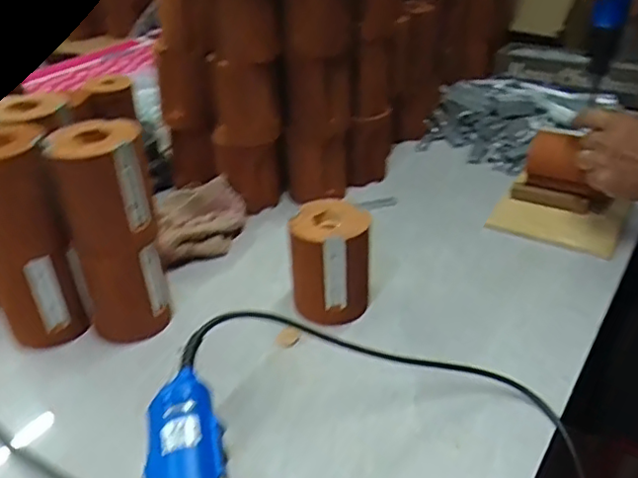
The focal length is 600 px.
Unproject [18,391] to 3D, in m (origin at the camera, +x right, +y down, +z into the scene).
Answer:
(-0.267, 0.135, 0.533)

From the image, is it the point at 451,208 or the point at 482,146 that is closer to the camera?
the point at 451,208

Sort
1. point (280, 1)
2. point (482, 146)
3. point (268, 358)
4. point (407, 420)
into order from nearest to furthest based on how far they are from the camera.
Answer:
point (407, 420) < point (268, 358) < point (280, 1) < point (482, 146)

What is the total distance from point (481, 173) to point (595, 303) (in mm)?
285

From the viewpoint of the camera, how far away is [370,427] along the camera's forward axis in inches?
19.39

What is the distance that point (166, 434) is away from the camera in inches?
14.89

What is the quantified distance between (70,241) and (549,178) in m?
0.56

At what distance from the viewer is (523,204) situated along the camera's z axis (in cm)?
75.1

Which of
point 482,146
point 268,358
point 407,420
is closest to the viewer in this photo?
point 407,420

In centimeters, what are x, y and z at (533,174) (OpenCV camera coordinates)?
(27.3, -8.2, 76.3)

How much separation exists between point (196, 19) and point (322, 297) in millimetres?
348

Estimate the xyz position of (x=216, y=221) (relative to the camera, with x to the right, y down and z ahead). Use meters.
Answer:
(-0.119, -0.020, 0.699)

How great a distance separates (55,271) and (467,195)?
49.6cm

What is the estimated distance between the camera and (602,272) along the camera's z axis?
0.64 m

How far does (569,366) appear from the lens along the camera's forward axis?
53.8 centimetres

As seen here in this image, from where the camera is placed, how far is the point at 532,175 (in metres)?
0.76

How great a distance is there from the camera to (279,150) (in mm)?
734

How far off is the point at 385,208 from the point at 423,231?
2.33 inches

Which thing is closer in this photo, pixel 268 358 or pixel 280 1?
pixel 268 358

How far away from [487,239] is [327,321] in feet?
0.77

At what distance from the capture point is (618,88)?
3.411ft

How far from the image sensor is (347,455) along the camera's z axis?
48.1 cm
